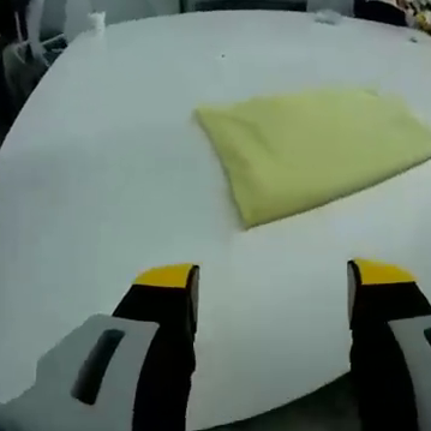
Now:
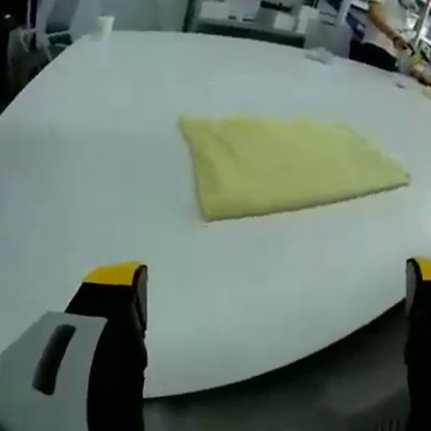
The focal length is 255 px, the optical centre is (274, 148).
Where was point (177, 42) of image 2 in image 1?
[176, 25]
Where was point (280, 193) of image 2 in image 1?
[320, 181]
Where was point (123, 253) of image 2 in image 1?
hidden
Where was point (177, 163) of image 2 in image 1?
[201, 163]
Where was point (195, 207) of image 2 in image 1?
[231, 211]
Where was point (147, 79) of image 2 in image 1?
[151, 70]
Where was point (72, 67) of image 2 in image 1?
[70, 73]
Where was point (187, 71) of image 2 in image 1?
[194, 53]
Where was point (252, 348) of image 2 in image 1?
[317, 360]
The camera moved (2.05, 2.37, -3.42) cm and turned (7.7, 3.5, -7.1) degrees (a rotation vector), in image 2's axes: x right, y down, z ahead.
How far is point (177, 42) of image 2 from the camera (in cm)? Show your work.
Match in image 1: (176, 25)
Lens distortion: too large to triangulate
Depth by eye ~ 83.9 cm
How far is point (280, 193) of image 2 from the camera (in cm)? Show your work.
Match in image 1: (320, 181)
Lens distortion: small
Without the rotation = (320, 181) rotated by (-7.7, -3.5, 7.1) degrees = (299, 221)
Shift in y = 221 - 193 = 28 px
Pixels from centre = 221 - 148 = 73 px
Depth = (focal length * move down - pixels from centre * move ahead) / shift = (255 * 2.37 - 73 * (-3.42)) / 28 = (604.35 - (-249.66)) / 28 = 854.01 / 28 = 30.5 cm
